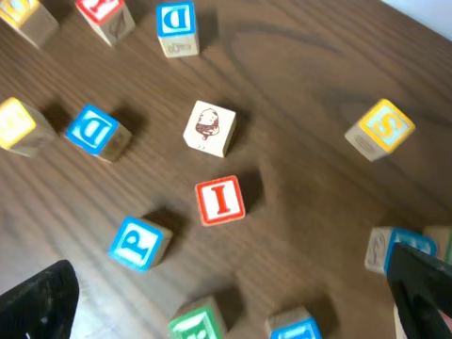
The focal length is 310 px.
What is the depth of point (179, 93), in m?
0.259
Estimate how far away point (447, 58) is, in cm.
25.6
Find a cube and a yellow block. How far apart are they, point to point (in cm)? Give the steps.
Cube: pixel (141, 241), depth ≈ 20.7 cm
Yellow block: pixel (9, 122), depth ≈ 22.8 cm
Difference in the image plane ≈ 13.4 cm
Depth difference = 22.8 − 20.7 = 2.1 cm
Total distance = √(difference in the image plane² + depth difference²) = √(13.4² + 2.1²) = 13.6 cm
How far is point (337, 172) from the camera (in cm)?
24.1
